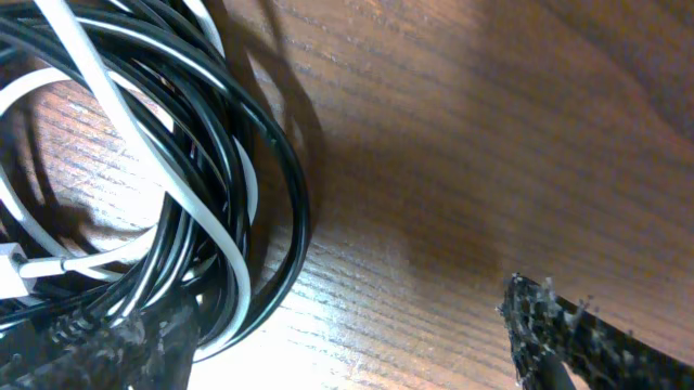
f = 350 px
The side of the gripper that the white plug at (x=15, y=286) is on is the left.
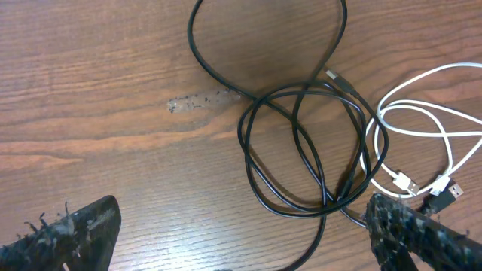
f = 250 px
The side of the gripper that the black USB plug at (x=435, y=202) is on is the right.
